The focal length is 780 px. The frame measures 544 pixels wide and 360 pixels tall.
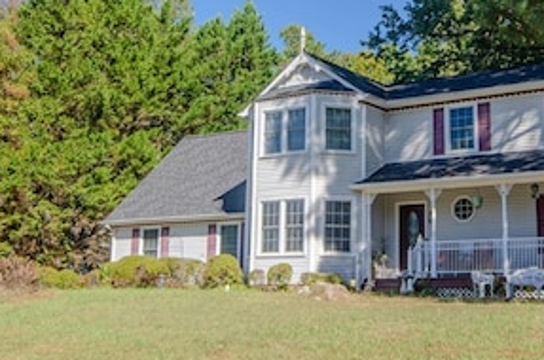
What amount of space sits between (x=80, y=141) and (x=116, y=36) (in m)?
4.94

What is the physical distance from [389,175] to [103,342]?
41.4 ft

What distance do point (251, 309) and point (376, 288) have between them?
276 inches

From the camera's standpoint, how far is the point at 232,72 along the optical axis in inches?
1707

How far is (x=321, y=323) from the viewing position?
508 inches

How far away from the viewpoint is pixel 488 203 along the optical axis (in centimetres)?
2146

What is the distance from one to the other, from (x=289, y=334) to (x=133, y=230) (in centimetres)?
1868

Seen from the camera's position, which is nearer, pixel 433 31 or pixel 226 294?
pixel 226 294

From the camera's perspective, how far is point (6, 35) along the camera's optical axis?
33172 millimetres

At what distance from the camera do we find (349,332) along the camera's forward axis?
1150 centimetres

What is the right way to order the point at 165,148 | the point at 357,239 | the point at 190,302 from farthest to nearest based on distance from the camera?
1. the point at 165,148
2. the point at 357,239
3. the point at 190,302

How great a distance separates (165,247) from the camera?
2855cm

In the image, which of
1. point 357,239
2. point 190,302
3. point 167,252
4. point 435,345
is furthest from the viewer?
point 167,252

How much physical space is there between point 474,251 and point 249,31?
2648 cm

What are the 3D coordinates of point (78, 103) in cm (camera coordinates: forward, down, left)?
(3121, -308, 759)

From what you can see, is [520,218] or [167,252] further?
[167,252]

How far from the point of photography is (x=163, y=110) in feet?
116

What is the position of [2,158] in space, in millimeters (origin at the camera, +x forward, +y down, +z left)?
(29527, -874, 9836)

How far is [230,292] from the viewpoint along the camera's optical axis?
21549mm

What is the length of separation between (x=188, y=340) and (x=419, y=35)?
21653mm

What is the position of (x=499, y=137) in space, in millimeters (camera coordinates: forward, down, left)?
(21902, -1215, -6558)

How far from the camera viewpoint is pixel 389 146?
24.3 m

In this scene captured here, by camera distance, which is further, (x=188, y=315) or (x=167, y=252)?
(x=167, y=252)
